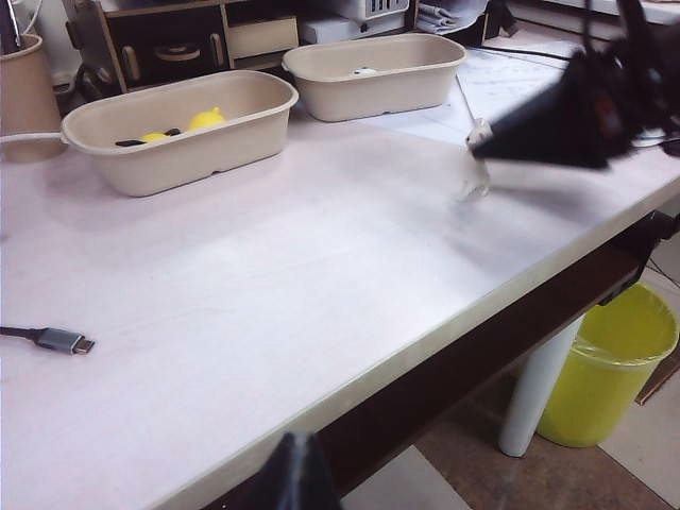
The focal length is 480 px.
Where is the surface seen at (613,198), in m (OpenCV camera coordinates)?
(0.201, -0.044, 0.370)

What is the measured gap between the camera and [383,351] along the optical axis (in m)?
0.26

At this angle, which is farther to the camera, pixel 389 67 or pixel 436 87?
pixel 389 67

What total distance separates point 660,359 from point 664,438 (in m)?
0.29

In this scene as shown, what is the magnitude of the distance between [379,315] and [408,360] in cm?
3.1

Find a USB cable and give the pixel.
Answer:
(53,341)

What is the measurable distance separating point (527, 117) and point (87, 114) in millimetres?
344

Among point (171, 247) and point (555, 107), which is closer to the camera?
point (555, 107)

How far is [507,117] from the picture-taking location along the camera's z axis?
0.31m

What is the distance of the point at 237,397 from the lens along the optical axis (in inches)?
9.41

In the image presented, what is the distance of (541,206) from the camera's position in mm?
363

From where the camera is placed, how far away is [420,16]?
0.59m

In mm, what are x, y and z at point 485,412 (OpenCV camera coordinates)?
(296, 342, 1056)

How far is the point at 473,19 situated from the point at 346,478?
21.48 inches

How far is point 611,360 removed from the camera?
2.726 feet

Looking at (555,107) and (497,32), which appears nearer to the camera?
(555,107)

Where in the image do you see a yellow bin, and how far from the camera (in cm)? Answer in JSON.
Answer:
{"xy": [611, 360], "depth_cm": 83.1}

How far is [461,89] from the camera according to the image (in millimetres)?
548

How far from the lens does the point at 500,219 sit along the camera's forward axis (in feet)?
1.15
